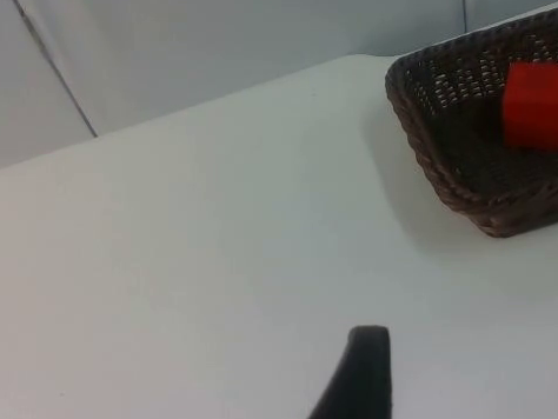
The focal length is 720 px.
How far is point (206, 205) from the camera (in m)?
0.629
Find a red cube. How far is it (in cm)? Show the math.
Location: (536, 104)
Opposite edges: (531, 147), (540, 63)
Size in the image = sqrt((540 - 531)^2 + (147 - 63)^2) = 84 px
Real size: about 6.7 cm
Depth = focal length * real size / size in the image = 720 * 6.7 / 84 = 57.4 cm
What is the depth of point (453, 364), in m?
0.493
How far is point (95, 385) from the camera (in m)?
0.523
